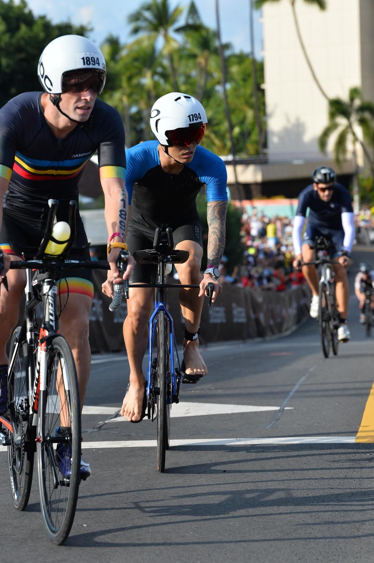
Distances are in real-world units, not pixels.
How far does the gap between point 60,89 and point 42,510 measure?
6.34 feet

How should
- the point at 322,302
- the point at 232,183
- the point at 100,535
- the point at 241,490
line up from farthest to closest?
the point at 232,183 > the point at 322,302 > the point at 241,490 > the point at 100,535

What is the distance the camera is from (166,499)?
4051mm

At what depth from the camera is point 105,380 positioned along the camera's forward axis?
9375 mm

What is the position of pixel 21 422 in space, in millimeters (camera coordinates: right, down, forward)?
(-826, 707, 3959)

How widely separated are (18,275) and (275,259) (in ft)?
94.7

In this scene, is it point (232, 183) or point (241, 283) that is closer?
point (241, 283)

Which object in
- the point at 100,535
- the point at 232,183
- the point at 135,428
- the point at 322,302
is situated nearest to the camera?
the point at 100,535

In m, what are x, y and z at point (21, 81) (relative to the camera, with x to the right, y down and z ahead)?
(-7.87, -9.52, 37.72)

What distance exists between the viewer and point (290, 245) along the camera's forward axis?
37781mm

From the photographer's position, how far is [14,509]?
13.0 ft

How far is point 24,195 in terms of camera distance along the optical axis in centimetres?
412

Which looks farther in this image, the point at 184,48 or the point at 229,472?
the point at 184,48

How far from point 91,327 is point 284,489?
11.6 metres

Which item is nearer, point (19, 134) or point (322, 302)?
point (19, 134)

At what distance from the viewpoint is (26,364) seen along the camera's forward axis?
3941 mm

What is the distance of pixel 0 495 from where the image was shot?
4.23m

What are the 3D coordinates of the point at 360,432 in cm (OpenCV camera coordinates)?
(121, 105, 554)

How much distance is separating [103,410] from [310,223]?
494 cm

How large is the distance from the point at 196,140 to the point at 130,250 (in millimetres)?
913

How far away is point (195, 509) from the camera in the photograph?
3865 mm

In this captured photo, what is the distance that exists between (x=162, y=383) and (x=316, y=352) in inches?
343

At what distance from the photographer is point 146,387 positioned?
16.1 ft
